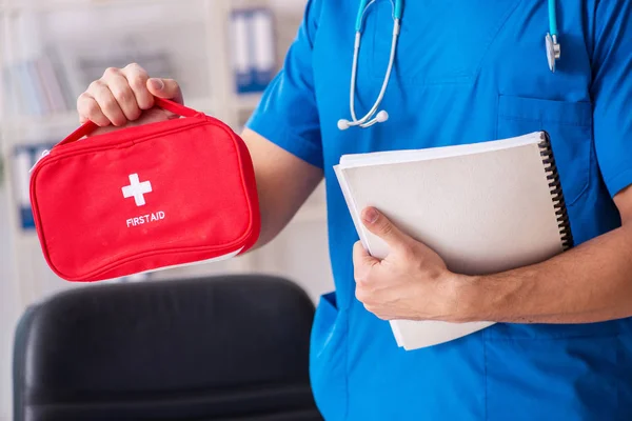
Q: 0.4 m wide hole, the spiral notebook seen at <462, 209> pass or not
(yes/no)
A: Yes
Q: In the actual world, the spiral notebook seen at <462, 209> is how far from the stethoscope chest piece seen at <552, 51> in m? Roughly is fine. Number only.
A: 0.2
